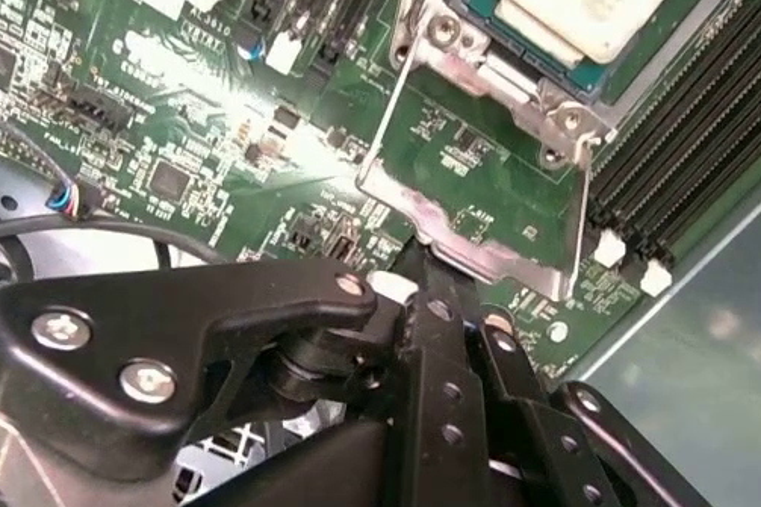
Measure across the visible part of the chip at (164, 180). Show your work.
True size ≈ 1.2 cm
Edge pixels: (151, 174), (185, 191)
Size in pixels = √((185 - 151)² + (191 - 174)²) = 38 px
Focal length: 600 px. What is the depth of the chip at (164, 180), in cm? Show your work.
Distance = focal length × true size / size in pixels = 600 × 1.2 / 38 = 18.9 cm
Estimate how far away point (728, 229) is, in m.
0.197
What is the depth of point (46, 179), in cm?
20.0
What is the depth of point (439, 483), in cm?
7.1
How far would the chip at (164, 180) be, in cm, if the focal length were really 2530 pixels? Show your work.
Distance = focal length × true size / size in pixels = 2530 × 1.2 / 38 = 79.9 cm
